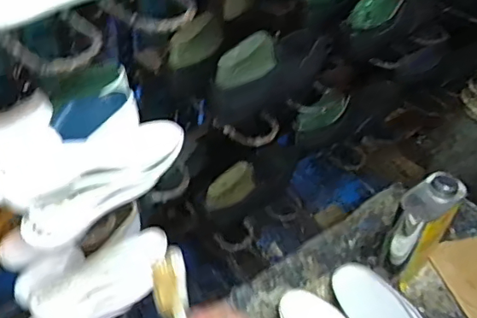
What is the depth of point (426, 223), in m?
0.800
